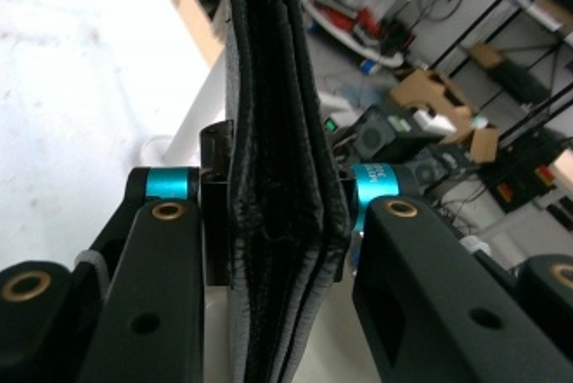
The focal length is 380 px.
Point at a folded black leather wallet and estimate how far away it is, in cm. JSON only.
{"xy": [281, 184], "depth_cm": 7.3}
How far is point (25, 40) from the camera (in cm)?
33.5
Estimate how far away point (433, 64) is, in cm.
291.0
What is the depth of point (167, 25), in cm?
47.0
